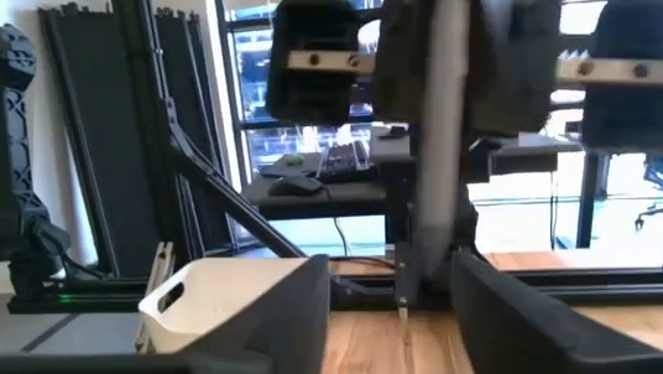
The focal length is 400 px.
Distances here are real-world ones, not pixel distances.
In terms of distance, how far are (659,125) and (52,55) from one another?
3039 millimetres

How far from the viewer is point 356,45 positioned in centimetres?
19.7

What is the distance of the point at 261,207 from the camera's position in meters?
0.910

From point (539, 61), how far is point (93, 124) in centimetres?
287.8

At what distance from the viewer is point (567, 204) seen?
2.917m

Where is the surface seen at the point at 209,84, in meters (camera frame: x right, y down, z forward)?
(-0.947, -0.798, 3.242)

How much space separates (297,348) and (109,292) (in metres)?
0.669

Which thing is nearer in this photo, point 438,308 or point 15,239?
point 438,308

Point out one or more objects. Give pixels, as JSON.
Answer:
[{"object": "stick", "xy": [442, 139]}]

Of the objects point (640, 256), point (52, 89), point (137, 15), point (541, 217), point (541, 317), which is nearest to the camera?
point (541, 317)

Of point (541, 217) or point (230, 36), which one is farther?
point (230, 36)

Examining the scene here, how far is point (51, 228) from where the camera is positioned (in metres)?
0.625

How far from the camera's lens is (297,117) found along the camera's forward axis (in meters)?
0.191

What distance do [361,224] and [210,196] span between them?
46.8cm

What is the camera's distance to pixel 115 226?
2.653 m

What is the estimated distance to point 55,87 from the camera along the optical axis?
8.306ft

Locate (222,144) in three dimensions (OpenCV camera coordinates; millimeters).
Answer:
(-899, -351, 3410)

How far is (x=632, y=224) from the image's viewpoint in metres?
2.898
